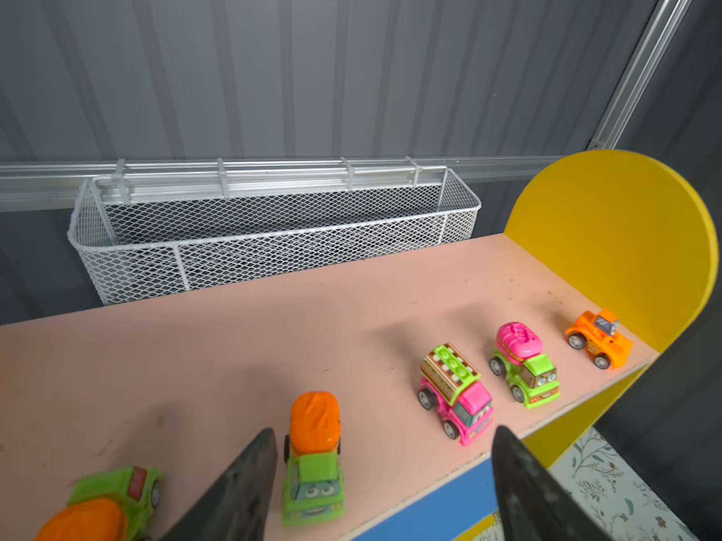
Which is nearest the camera out of the orange dozer at x=599, y=339 and the point at x=231, y=65? Answer: the orange dozer at x=599, y=339
Tell which is farther away: the green mixer at x=313, y=459 or the point at x=480, y=412. Answer: the point at x=480, y=412
please estimate depth for the pink-drum mixer at x=526, y=365
Measure in centimetres. Answer: 20.1 centimeters
Is the pink truck at x=459, y=396 further away from the camera than the point at x=105, y=200? Yes or no? Answer: no
Please determine how far apart the orange dozer at x=599, y=339 and the pink-drum mixer at x=526, y=365 are. Measure in centimetres. Answer: 8.9 centimeters
For the log: distance between the green mixer at x=313, y=459 and the point at x=436, y=80? Measure in centimetres. Answer: 40.9 centimeters
